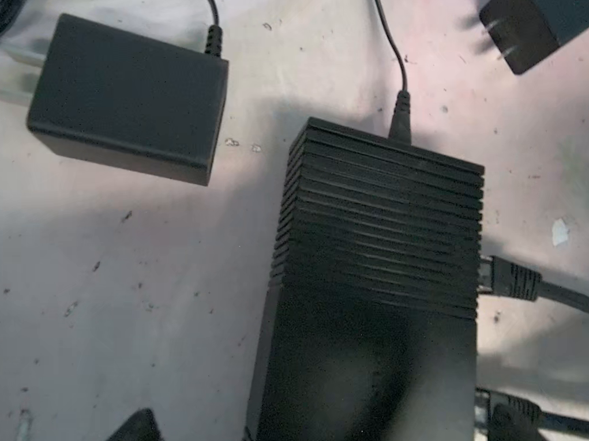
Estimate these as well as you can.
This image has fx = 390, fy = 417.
In an image editor, if I drag the gripper horizontally until it overlaps the small adapter @ (x=548, y=4), which direction, right or left, do I drag?
Answer: right
To remove the small adapter @ (x=548, y=4) from the shot by discarding one half, right or left, which half goes?
Answer: right
